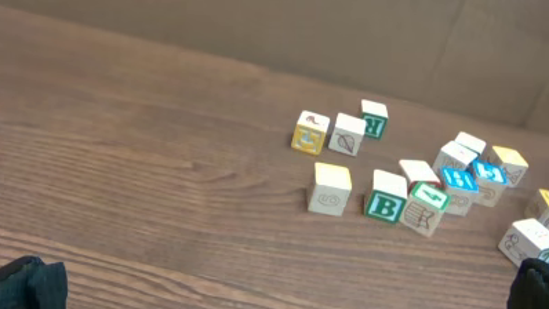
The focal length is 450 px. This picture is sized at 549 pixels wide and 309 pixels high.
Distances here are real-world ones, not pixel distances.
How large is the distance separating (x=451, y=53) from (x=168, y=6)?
15.53 inches

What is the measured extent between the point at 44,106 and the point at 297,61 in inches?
13.29

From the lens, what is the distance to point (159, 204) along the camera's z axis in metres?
0.353

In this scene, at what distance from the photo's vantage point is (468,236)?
402 mm

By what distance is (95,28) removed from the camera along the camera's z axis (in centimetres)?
61.1

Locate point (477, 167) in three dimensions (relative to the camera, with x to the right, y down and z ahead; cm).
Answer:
(20.1, 1.3, 44.5)

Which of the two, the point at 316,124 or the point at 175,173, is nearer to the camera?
the point at 175,173

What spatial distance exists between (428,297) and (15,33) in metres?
0.547

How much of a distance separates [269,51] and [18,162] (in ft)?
1.216

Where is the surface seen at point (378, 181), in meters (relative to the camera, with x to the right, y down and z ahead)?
(0.090, 0.023, 0.392)

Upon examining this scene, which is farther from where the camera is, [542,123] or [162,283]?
[542,123]

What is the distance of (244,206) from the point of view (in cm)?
37.3

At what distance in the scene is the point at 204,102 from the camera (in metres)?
0.502

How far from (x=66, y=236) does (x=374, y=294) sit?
218 millimetres

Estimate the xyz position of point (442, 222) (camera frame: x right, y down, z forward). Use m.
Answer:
(0.152, 0.062, 0.411)

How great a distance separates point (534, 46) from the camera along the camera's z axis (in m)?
0.568

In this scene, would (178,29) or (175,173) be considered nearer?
(175,173)

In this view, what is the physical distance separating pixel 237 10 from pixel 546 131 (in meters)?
0.466

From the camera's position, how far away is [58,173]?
1.176 ft

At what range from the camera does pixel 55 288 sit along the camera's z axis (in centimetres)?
8.6

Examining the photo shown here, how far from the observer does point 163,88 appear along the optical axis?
0.509 meters

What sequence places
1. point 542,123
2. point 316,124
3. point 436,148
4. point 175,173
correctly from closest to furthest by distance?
point 175,173 < point 316,124 < point 436,148 < point 542,123

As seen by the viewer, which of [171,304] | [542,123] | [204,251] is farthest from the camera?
[542,123]
